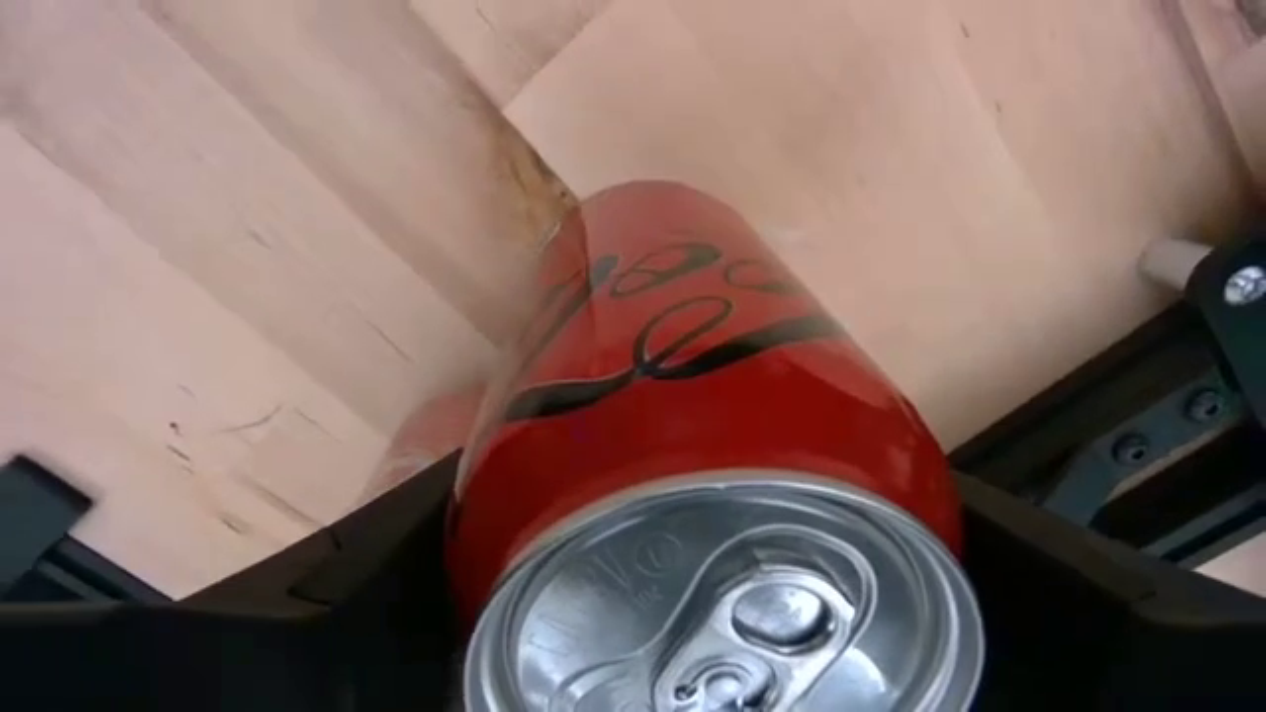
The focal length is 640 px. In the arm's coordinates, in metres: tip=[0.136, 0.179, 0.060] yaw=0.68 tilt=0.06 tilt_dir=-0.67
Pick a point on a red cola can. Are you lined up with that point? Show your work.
Red cola can: at (715, 493)
Spot straight below the gripper: (691, 469)
Gap right in the image ≈ -0.003 m
Gap up in the image ≈ 0.025 m, ignoring height (the point only appears below the landing spot because of the viewpoint)
Image right, in the arm's axes = (cos(yaw), sin(yaw)) = (cos(0.68), sin(0.68)) = (0.778, 0.629)
Image up, in the arm's axes = (-sin(yaw), cos(yaw)) = (-0.629, 0.778)
Move = gap right × image right + gap up × image up = -0.003 × (0.778, 0.629) + 0.025 × (-0.629, 0.778) = (-0.018, 0.018) m
Target = tip + move = (0.136, 0.179) + (-0.018, 0.018) = (0.118, 0.197) m
Length of the move = √((-0.018)² + 0.018²) = 0.025 m
Lined up (within 0.02 m)? 0.025 ≥ 0.02, so no
